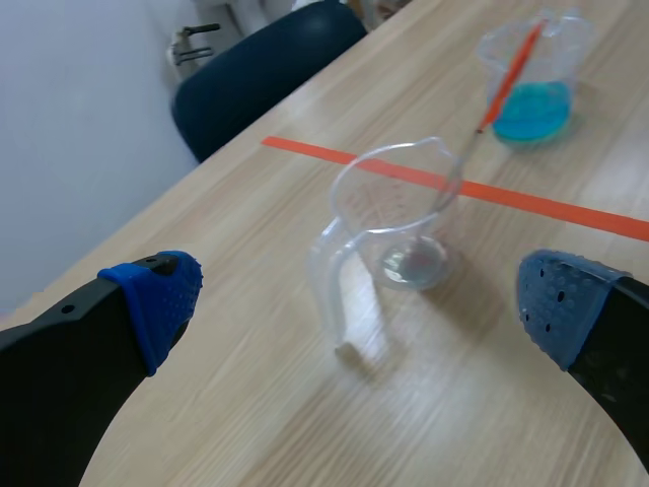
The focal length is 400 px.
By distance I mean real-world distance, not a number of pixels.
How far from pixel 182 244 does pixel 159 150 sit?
1499 millimetres

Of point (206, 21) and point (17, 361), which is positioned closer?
point (17, 361)

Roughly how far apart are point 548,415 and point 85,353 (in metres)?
0.247

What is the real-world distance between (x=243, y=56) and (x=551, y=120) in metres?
0.530

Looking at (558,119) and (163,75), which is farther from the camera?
(163,75)

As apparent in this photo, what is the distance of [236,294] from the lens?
38.5cm

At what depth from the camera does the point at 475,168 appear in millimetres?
395

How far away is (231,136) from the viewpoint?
0.689 meters

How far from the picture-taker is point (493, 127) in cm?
41.2

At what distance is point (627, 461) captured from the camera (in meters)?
0.206

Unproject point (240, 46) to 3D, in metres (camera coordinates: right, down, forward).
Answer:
(-0.153, -0.366, 0.704)

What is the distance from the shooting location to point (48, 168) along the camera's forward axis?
1.176 metres

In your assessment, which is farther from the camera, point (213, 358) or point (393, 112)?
point (393, 112)

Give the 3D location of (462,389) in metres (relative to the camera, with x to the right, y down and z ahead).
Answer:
(0.088, 0.089, 0.257)

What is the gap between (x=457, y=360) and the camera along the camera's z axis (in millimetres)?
270

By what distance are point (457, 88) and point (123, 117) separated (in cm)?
158.5

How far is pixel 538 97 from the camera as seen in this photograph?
14.19 inches

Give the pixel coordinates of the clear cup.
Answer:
(391,218)
